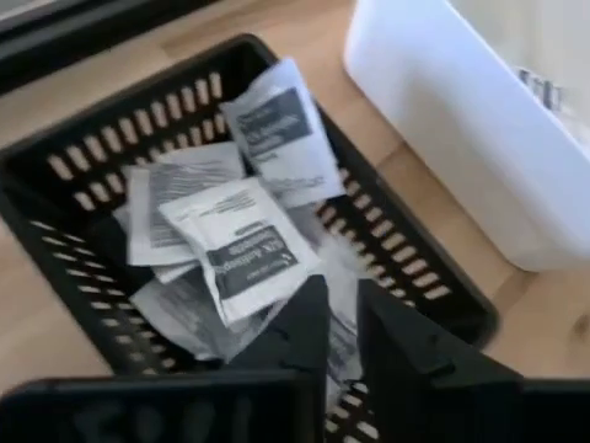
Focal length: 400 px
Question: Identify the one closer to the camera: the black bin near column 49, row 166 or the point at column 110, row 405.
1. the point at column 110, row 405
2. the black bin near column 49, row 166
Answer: 1

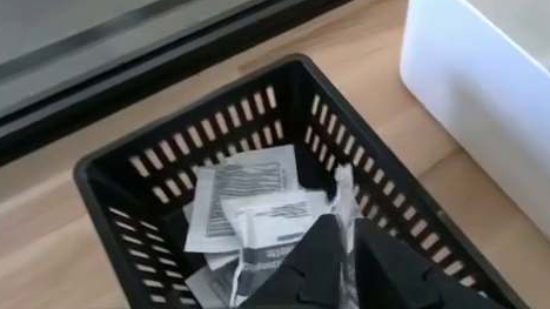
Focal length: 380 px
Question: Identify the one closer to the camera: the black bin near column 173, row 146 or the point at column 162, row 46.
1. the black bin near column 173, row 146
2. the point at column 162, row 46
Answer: 1

